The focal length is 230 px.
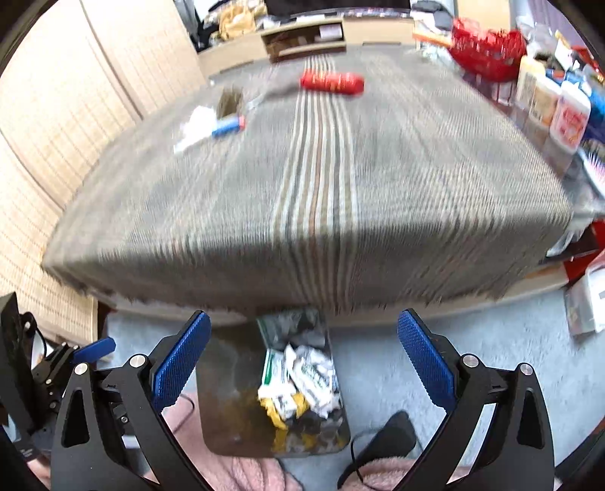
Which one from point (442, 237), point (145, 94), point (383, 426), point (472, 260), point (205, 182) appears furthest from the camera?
point (145, 94)

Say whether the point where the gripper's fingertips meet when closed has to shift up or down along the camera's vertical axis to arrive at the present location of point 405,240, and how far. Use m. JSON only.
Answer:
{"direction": "up", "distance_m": 0.042}

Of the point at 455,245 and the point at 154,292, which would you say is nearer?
the point at 455,245

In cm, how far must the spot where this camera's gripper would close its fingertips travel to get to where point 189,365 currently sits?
6.9

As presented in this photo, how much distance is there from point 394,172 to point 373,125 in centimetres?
7.9

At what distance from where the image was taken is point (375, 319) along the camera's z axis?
18.37 inches

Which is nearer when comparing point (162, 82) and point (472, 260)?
point (472, 260)

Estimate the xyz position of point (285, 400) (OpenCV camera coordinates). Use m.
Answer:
(-0.029, 0.274, 0.358)

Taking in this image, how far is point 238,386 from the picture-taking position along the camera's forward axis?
1.175 feet

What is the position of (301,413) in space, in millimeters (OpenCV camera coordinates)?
(-1, 305, 354)

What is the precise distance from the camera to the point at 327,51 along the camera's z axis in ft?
3.779

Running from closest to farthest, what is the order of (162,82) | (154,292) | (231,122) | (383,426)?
1. (231,122)
2. (154,292)
3. (383,426)
4. (162,82)

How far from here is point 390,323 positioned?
0.467m

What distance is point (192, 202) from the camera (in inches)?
8.18

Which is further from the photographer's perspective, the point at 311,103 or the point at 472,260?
the point at 311,103

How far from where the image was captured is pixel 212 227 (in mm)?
182

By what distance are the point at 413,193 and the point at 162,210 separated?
0.240 meters

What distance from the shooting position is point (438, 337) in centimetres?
8.0

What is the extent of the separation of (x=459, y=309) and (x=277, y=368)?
1.376 ft

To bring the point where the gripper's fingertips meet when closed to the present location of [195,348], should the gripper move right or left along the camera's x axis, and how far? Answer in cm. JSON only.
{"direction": "left", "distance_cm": 4.9}

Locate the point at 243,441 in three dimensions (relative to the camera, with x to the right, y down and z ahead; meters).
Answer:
(-0.099, 0.329, 0.286)

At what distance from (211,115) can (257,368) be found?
1.477 feet

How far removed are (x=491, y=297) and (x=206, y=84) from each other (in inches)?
55.06

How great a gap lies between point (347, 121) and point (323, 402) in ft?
1.465

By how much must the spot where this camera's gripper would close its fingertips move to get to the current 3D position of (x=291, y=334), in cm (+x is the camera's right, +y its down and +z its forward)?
(-1.9, 11.6, 26.5)

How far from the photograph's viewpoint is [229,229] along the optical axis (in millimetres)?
176

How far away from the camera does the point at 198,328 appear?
0.317 ft
